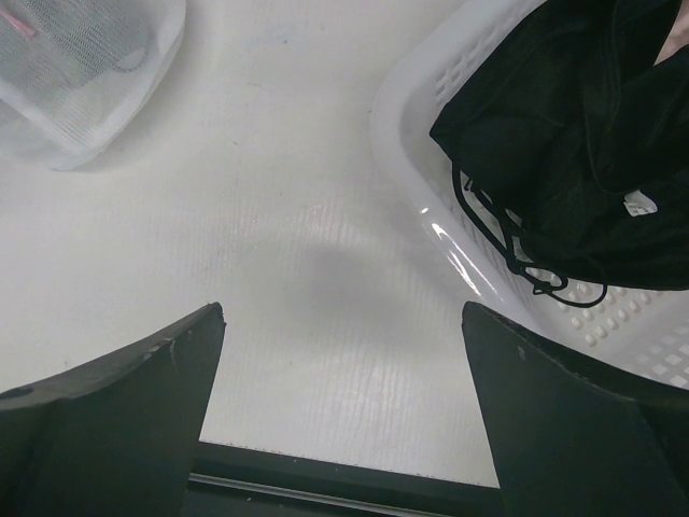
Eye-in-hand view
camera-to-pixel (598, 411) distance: 7.0cm.
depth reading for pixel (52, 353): 31.9cm.
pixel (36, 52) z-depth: 21.8cm.
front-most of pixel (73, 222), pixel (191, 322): Pixel (191, 322).
